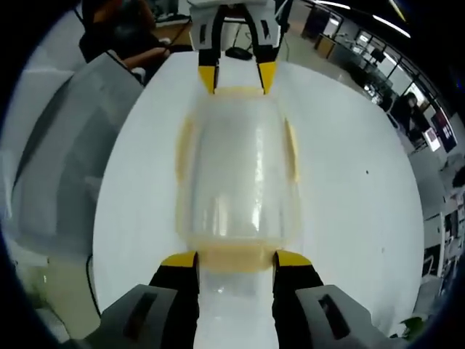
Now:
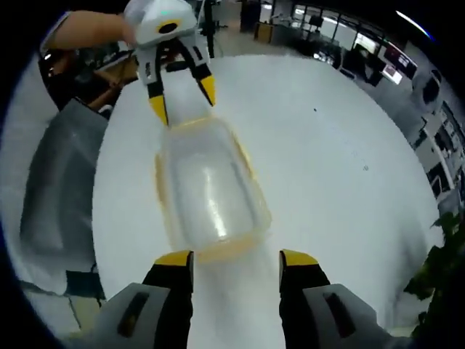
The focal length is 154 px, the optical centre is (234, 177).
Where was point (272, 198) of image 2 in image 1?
hidden
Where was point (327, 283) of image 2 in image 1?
on the gripper
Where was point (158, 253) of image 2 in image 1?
hidden
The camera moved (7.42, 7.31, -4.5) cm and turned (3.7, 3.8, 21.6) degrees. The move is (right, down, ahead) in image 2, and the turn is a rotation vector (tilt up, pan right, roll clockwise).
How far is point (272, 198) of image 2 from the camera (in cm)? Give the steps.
In image 1: hidden, so can't triangulate
Estimated depth ≈ 23.7 cm
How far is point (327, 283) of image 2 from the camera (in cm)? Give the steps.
In image 1: it moves with the camera, so can't triangulate
Estimated depth ≈ 5.4 cm
